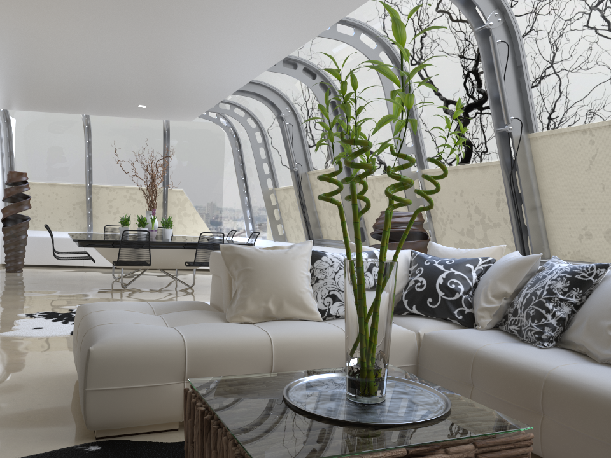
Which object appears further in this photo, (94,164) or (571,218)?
(94,164)

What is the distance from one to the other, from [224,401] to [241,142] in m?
10.1

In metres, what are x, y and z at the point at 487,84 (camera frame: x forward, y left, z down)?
(4.85, -1.55, -1.23)

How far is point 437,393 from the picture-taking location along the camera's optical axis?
2.19 m

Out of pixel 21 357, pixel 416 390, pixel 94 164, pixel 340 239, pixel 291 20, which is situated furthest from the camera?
pixel 94 164

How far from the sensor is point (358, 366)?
6.72 ft

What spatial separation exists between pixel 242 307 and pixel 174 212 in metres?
9.13

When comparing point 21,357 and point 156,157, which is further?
point 156,157

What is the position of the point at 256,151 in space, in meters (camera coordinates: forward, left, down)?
(10.47, 0.92, -1.45)

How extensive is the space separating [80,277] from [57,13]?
5.75m

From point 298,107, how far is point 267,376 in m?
6.95

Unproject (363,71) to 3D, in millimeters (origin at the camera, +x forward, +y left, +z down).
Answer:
(6893, -710, -1922)

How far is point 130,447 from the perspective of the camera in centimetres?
258

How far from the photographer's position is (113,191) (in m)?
11.7

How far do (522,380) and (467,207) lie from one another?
3436 millimetres

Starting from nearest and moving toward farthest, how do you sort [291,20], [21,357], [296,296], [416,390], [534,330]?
[416,390], [534,330], [296,296], [21,357], [291,20]

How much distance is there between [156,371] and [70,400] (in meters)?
0.88

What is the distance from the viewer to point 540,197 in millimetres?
4951

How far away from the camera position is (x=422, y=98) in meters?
6.16

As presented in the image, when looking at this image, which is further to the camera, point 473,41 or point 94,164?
point 94,164

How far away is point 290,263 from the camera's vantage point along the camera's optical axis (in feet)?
11.4

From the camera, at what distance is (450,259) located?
377 cm

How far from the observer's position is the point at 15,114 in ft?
36.0
